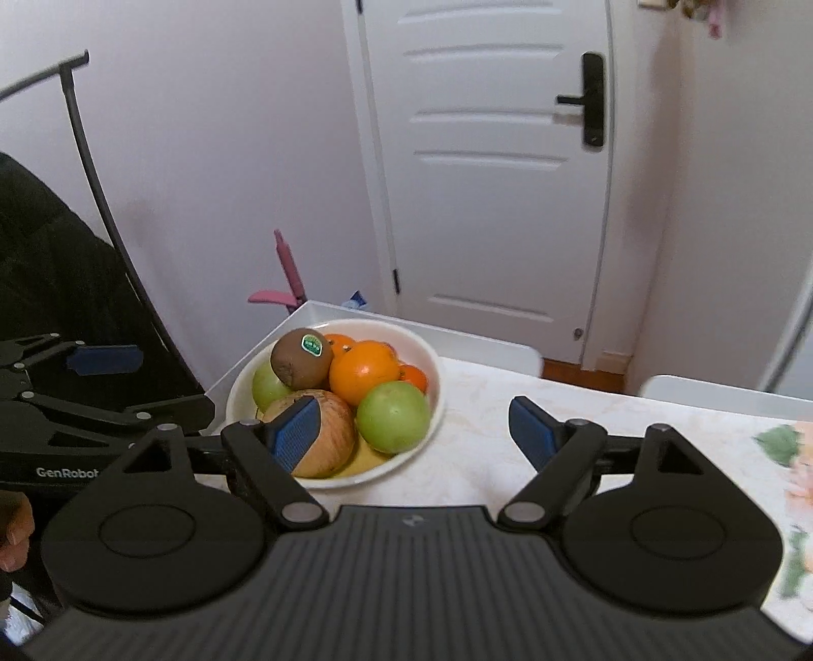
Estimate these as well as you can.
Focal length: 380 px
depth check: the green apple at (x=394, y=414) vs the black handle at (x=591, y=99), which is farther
The black handle is further away.

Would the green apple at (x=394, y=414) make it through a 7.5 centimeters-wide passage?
yes

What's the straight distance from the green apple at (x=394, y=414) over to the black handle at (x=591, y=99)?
roughly 1018 millimeters

